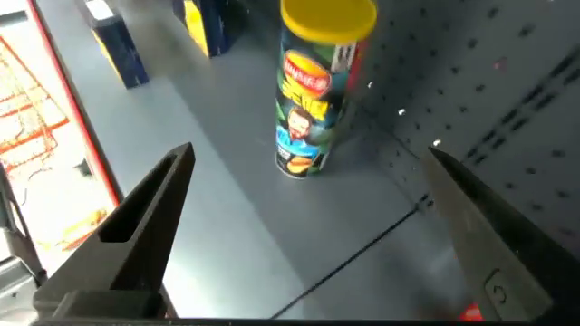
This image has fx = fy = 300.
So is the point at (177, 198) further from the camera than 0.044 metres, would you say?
Yes.

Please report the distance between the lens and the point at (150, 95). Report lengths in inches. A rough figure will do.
17 inches.

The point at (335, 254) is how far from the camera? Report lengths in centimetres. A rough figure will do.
34 centimetres.

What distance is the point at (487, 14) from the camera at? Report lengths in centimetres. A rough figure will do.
22 centimetres.

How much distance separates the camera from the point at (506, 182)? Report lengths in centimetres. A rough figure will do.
27 centimetres.

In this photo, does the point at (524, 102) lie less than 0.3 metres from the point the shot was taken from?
Yes.

